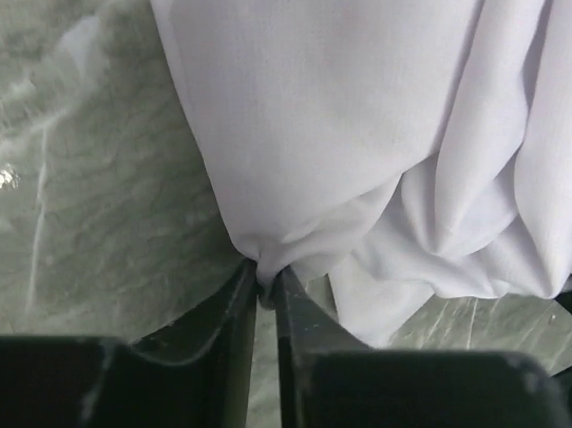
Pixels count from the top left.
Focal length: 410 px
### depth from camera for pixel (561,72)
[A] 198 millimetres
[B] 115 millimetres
B

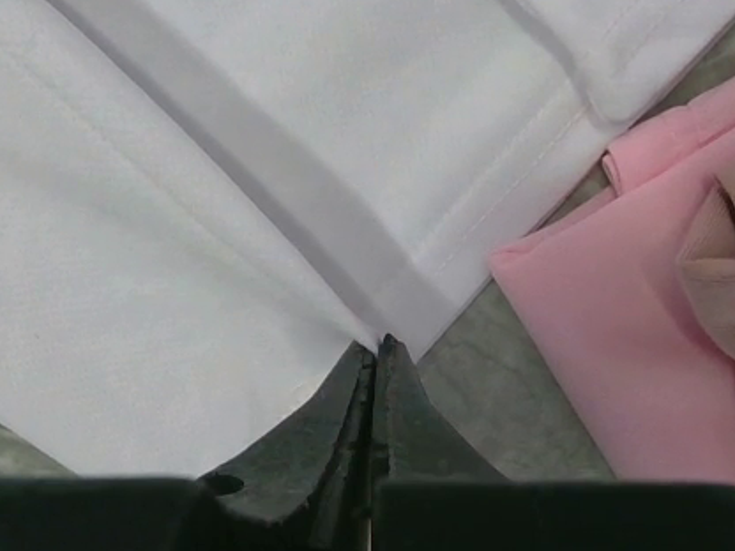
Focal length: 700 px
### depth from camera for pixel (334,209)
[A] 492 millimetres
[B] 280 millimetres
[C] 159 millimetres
C

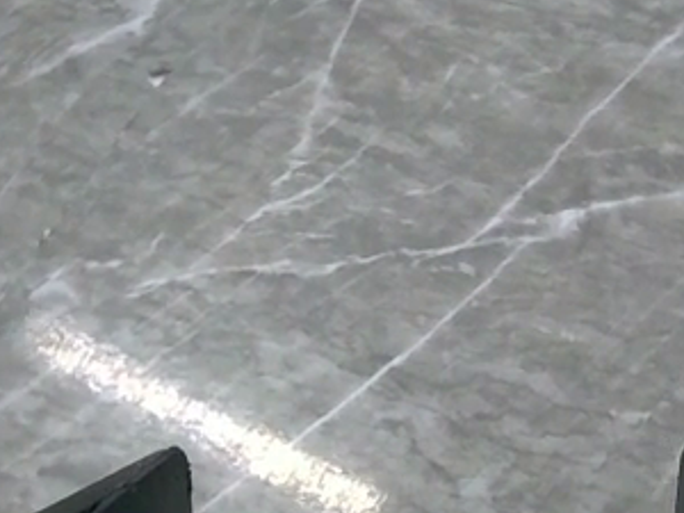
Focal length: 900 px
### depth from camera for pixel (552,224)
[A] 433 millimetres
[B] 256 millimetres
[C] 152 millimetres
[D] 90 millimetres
A

